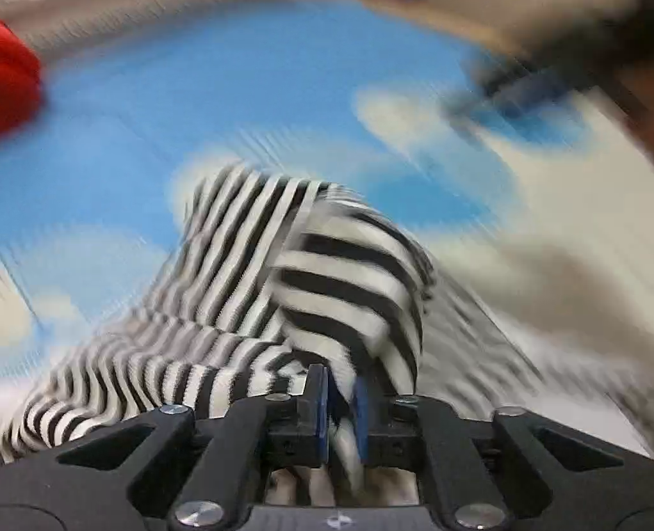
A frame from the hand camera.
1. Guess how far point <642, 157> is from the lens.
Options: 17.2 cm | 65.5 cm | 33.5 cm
65.5 cm
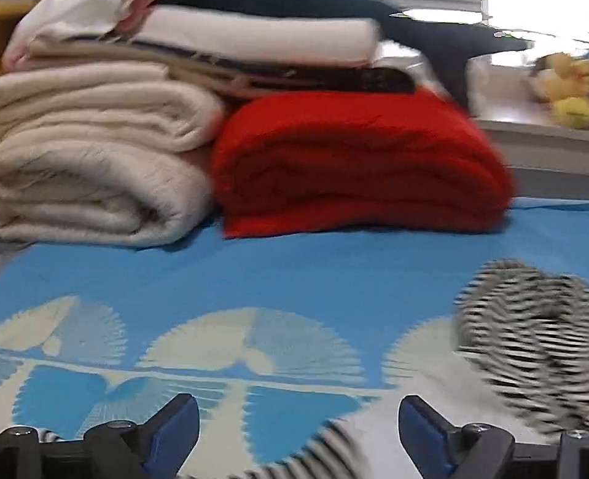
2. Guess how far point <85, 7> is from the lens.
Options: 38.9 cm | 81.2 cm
81.2 cm
